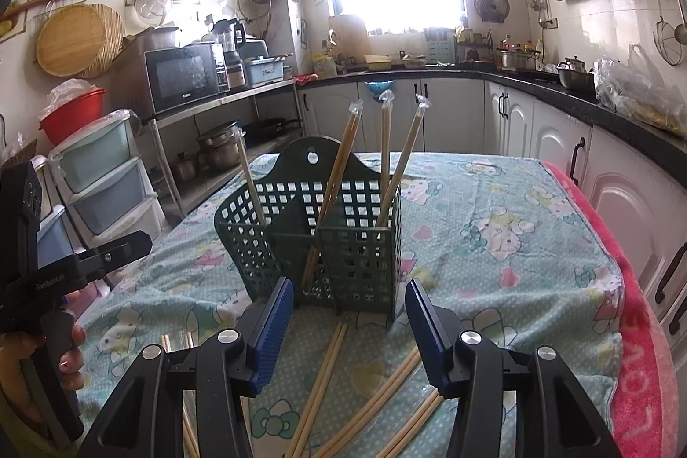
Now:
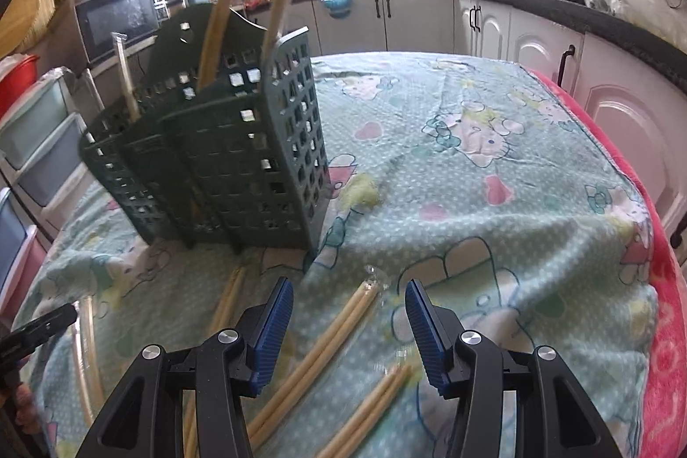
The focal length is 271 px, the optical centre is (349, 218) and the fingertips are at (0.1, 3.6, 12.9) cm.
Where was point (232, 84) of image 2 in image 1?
[343, 201]
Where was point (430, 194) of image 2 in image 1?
[465, 281]
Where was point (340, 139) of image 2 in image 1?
[403, 238]
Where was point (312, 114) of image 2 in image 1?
[397, 226]
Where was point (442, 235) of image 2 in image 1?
[472, 307]
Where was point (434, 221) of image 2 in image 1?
[467, 299]
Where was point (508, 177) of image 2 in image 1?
[518, 268]
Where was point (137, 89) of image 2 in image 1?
[256, 180]
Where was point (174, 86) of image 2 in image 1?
[294, 189]
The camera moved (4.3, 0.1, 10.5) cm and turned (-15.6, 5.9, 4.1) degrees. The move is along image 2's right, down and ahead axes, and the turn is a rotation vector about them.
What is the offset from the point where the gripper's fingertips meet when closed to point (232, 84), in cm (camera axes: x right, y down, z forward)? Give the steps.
In image 1: (343, 201)
Lens distortion: too large to triangulate
Estimated depth: about 15.6 cm
Right of the camera: about -8.0 cm
Down from the camera: about -9.1 cm
Offset = (right, down, depth) - fingertips = (-8.0, -9.1, 15.6) - (0.1, 3.6, 12.9) = (-8.1, -12.7, 2.7) cm
Would closing now pinch that exact spot? no
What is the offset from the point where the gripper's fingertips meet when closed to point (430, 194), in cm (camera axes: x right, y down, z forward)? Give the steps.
In image 1: (465, 281)
Lens distortion: small
Corrected for the turn = (465, 281) rotated by (15.6, -5.9, -4.1) degrees = (433, 198)
Shift in y = 198 - 194 = 4 px, too small to triangulate
Estimated depth: about 19.0 cm
Right of the camera: about 5.9 cm
Down from the camera: about -1.7 cm
Offset = (right, down, depth) - fingertips = (5.9, -1.7, 19.0) - (0.1, 3.6, 12.9) = (5.8, -5.3, 6.1) cm
Would closing now pinch that exact spot? no
